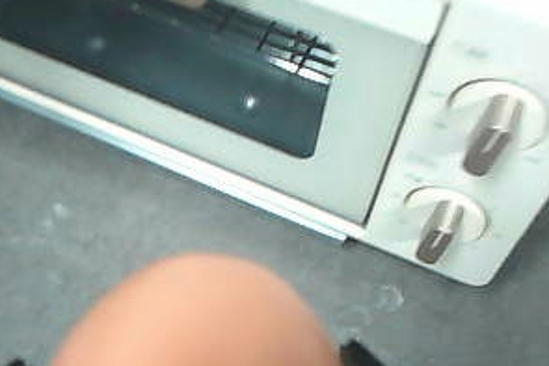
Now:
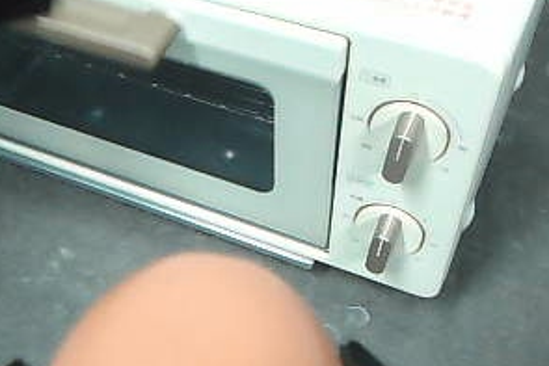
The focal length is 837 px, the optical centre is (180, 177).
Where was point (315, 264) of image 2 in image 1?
[347, 240]
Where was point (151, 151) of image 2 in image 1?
[168, 100]
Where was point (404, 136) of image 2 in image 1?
[501, 127]
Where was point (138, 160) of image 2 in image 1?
[151, 110]
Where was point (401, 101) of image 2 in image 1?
[497, 80]
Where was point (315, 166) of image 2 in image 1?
[369, 140]
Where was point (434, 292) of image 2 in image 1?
[485, 281]
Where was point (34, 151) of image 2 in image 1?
[24, 89]
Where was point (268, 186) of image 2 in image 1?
[307, 152]
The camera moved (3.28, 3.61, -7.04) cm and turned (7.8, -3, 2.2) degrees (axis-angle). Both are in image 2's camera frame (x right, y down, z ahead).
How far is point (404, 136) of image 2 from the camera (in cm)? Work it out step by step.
Same point in image 1: (501, 127)
Lens distortion: small
Without the rotation = (501, 127) rotated by (-7.8, 3, -2.2) degrees = (552, 228)
Disparity in x = 552 - 404 = 148 px
Pixels from centre = 552 - 180 = 372 px
Depth = (focal length * move right - pixels from centre * move ahead) / disparity = (837 * 3.28 - 372 * (-7.04)) / 148 = (2745.36 - (-2618.88)) / 148 = 5364.24 / 148 = 36.2 cm
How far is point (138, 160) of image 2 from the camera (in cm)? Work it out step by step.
Same point in image 1: (151, 110)
Lens distortion: small
Without the rotation = (151, 110) rotated by (-7.8, 3, -2.2) degrees = (195, 224)
Disparity in y = 224 - 160 = 64 px
Pixels from centre = 224 - 177 = 47 px
Depth = (focal length * move down - pixels from centre * move ahead) / disparity = (837 * 3.61 - 47 * (-7.04)) / 64 = (3021.57 - (-330.88)) / 64 = 3352.45 / 64 = 52.4 cm
